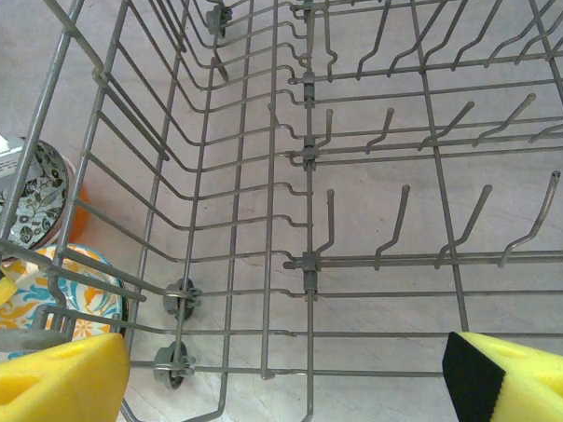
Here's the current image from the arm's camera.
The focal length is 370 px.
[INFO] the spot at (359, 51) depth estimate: 41 centimeters.
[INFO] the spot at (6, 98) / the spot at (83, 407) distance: 55 centimeters.
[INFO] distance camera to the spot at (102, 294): 32 centimeters.
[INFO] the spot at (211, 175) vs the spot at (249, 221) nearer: The spot at (249, 221).
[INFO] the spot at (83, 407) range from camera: 7 centimeters.
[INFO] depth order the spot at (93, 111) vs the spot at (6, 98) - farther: The spot at (6, 98).
